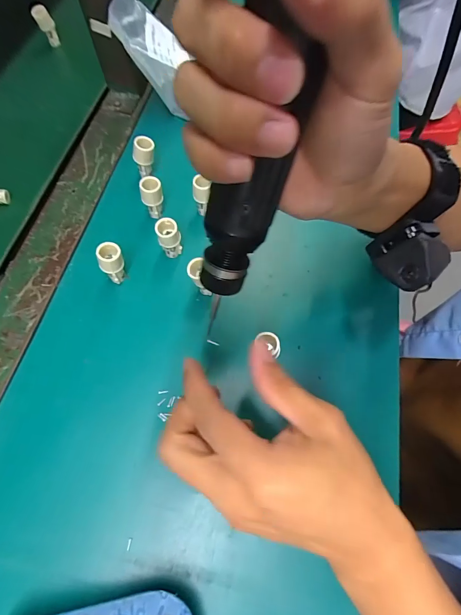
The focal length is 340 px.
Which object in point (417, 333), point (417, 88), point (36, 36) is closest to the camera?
point (417, 333)

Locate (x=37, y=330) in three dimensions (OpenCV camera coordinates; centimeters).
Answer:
(-16.3, 1.9, 28.4)

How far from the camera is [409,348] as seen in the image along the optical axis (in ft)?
1.122

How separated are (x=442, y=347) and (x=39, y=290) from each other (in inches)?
14.32

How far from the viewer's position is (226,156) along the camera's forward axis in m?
0.126

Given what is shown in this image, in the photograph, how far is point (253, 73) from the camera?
0.352ft

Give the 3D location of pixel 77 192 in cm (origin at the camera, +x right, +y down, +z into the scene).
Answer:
(-15.7, -11.8, 34.6)

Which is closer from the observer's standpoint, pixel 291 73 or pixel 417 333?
pixel 291 73

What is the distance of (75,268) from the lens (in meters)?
0.312

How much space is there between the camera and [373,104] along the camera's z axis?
0.121 m

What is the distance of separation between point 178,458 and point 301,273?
0.677ft

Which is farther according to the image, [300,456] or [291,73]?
[300,456]

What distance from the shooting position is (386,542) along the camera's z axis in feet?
0.535

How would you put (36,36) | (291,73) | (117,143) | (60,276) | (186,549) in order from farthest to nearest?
(36,36) > (117,143) > (60,276) > (186,549) > (291,73)

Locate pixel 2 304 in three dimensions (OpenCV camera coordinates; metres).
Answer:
(-0.197, -0.002, 0.292)

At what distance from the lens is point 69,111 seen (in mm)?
419

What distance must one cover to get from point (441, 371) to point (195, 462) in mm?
264

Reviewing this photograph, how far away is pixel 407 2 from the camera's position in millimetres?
604

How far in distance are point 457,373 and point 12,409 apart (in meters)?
0.373

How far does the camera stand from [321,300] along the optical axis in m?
0.316

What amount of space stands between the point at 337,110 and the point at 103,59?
376 millimetres

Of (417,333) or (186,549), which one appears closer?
(186,549)

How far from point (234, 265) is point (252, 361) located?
2.08 inches
